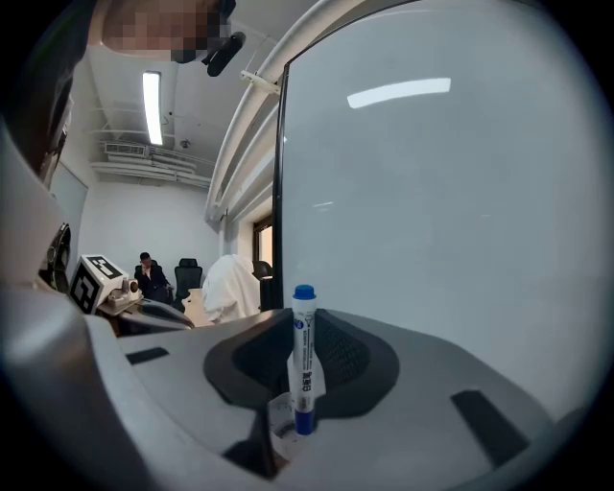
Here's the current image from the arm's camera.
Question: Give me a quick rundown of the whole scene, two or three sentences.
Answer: A wide fisheye view shows a white and blue marker upright in front of a grey gripper, with a large whiteboard filling the right side. Behind it on the left is a white-walled room with a seated person in dark clothes, an office chair, and something draped in white cloth. Pipes run along the wall and ceiling, and a long light is on overhead.

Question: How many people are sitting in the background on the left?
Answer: There is one person sitting there.

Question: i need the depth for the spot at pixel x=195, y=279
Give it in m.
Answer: 2.18 metres

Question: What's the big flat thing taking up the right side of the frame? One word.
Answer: Whiteboard

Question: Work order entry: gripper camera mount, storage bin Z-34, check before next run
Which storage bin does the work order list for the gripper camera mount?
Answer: The work order lists storage bin Z-34.

